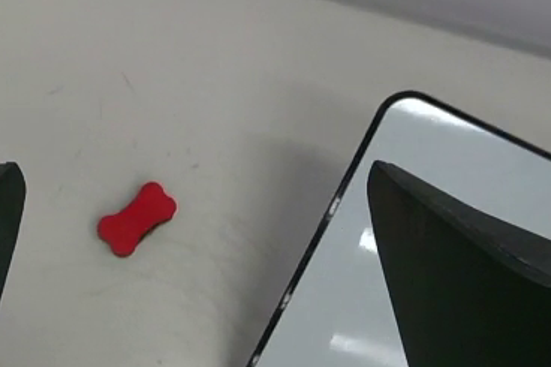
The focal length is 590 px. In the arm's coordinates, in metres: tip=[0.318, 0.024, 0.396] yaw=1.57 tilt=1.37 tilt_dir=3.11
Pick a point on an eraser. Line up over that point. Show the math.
Eraser: at (137, 220)
Spot straight below the gripper: (127, 338)
Gap right in the image ≈ 0.003 m
Gap up in the image ≈ 0.098 m
Image right, in the arm's axes = (cos(yaw), sin(yaw)) = (cos(1.57), sin(1.57)) = (0.001, 1.000)
Image up, in the arm's axes = (-sin(yaw), cos(yaw)) = (-1.000, 0.001)
Move = gap right × image right + gap up × image up = 0.003 × (0.001, 1.000) + 0.098 × (-1.000, 0.001) = (-0.098, 0.003) m
Target = tip + move = (0.318, 0.024) + (-0.098, 0.003) = (0.220, 0.027) m
Distance to move = √((-0.098)² + 0.003²) = 0.098 m
Lined up before the move (within 0.02 m)? 0.098 ≥ 0.02, so no
